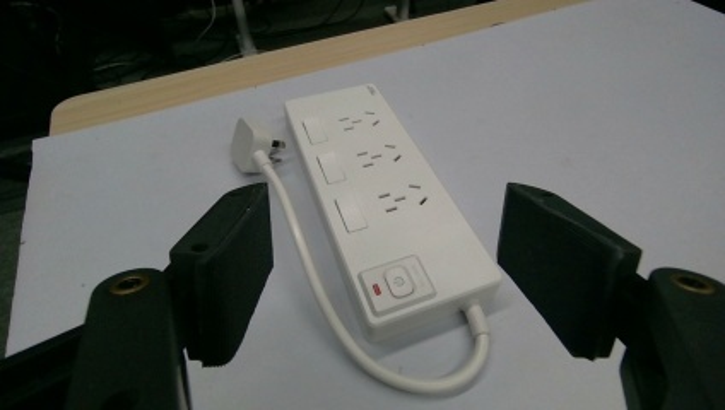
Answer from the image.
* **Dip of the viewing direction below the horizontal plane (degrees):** 52°
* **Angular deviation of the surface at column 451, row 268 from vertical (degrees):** 89°
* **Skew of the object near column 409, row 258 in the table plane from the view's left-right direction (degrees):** 70°
